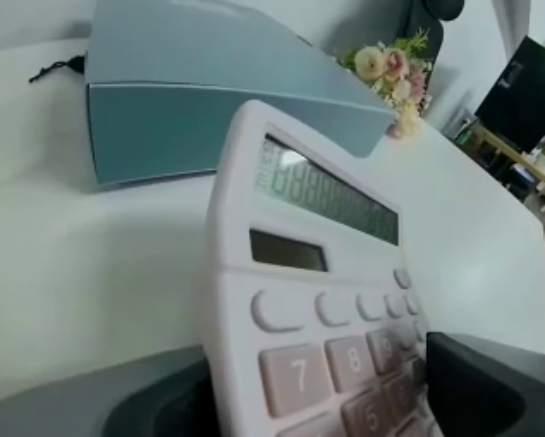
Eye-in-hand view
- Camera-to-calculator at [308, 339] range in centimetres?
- The camera is 6.1 cm from the calculator at [308, 339].
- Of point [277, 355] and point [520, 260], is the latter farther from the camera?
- yes
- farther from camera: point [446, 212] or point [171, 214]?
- Point [446, 212], it's more distant.
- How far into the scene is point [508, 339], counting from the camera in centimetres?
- Approximately 14.1 cm.
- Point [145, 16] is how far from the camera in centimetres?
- 18.4 cm.
